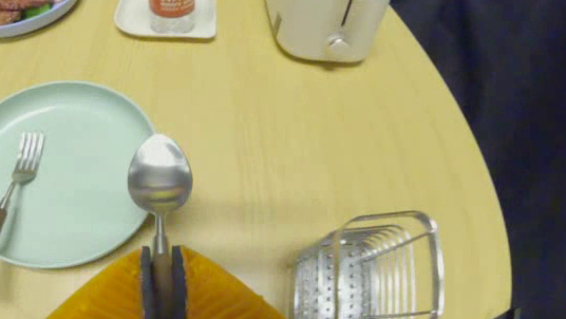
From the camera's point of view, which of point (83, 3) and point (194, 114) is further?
point (83, 3)

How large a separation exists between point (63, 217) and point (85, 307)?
0.205m

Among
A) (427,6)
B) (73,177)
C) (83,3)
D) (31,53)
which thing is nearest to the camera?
(73,177)

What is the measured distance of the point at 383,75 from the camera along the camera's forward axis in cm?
43.8

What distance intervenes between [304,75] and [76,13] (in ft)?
1.142

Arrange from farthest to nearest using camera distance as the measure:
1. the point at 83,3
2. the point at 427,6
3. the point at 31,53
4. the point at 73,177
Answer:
1. the point at 427,6
2. the point at 83,3
3. the point at 31,53
4. the point at 73,177

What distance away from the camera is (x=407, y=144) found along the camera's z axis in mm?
384

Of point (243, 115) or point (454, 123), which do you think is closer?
point (243, 115)

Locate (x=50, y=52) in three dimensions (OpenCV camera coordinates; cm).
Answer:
(-29.1, -15.3, 33.8)

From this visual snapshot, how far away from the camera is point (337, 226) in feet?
1.029

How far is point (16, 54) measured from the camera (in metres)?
0.322

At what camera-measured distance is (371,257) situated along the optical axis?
29.0 centimetres

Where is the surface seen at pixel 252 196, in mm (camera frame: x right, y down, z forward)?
(-26, 39, 310)

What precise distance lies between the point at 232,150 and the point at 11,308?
0.269 metres

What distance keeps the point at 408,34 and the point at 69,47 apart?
52.3 centimetres

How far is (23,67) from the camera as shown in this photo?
31.5cm

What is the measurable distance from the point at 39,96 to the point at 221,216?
231mm

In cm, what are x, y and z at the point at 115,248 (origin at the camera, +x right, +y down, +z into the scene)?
(-12.9, 9.0, 24.8)

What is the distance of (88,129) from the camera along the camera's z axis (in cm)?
29.2

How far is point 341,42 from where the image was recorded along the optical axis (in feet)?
1.234

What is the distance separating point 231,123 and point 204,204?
0.105 m

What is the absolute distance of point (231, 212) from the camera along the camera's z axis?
29.7cm

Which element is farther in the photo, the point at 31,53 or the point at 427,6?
the point at 427,6
